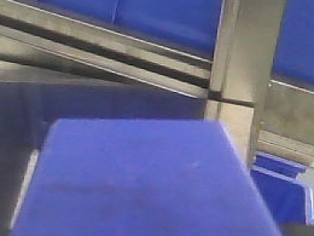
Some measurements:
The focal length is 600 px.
[request] So how far away from us is the point at (131, 151) in this picture? Tell me briefly.
[reply] 10.7 cm from the camera.
[request] Could you check which is nearer to the camera, the point at (37, 167) or the point at (297, 158)? Answer in a sentence.
[reply] It's the point at (37, 167).
[request] Between the similar blue block at pixel (143, 210) and the point at (297, 158), how far is it? Tell me briefly.
[reply] About 68.5 cm.
[request] Would you say the point at (306, 3) is behind the point at (252, 207), depth-wise, from the camera's view?
[reply] Yes
